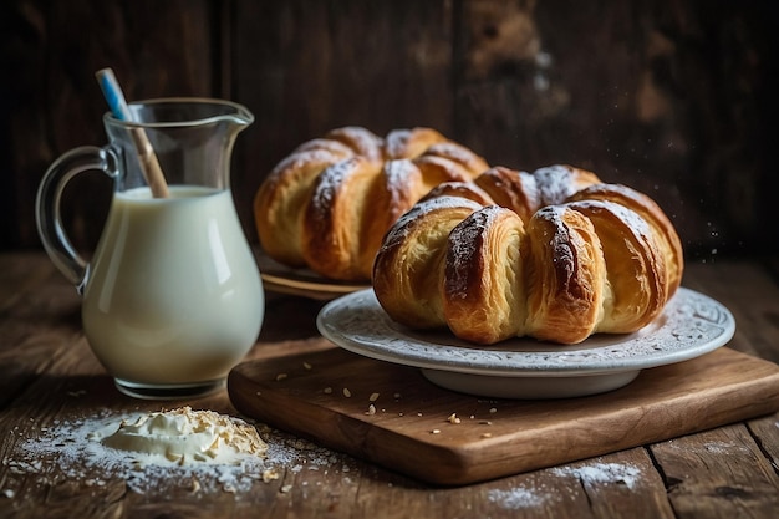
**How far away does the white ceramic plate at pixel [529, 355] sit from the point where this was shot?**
103.1 centimeters

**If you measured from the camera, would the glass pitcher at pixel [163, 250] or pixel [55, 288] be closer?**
The glass pitcher at pixel [163, 250]

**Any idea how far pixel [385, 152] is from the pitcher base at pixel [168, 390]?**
35.2 centimeters

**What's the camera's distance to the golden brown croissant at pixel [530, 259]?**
106.8 centimeters

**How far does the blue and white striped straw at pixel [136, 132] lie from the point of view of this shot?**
108.9 centimeters

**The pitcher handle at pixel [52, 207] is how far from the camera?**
112.6 centimeters

